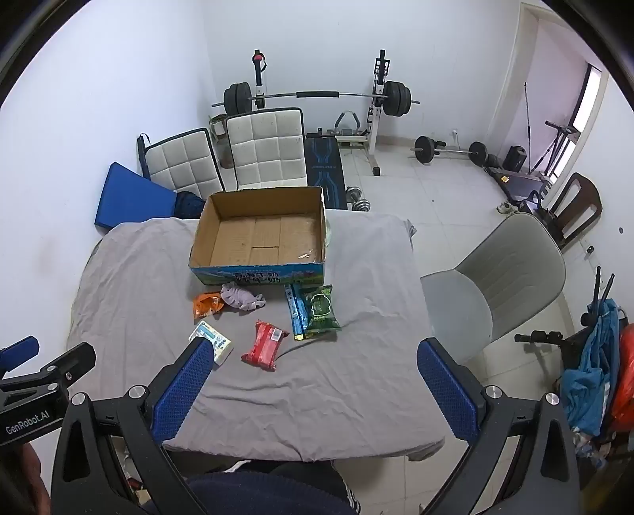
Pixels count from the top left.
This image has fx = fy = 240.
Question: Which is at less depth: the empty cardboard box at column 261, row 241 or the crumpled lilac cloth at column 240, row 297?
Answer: The crumpled lilac cloth is the nearer one.

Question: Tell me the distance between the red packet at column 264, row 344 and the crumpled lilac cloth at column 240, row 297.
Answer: Around 13.1 cm.

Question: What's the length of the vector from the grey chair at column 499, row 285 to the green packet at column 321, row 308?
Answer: roughly 80.7 cm

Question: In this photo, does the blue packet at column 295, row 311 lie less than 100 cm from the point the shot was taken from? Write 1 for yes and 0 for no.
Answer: 1

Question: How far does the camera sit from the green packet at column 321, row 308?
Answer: 55.8 cm or so.

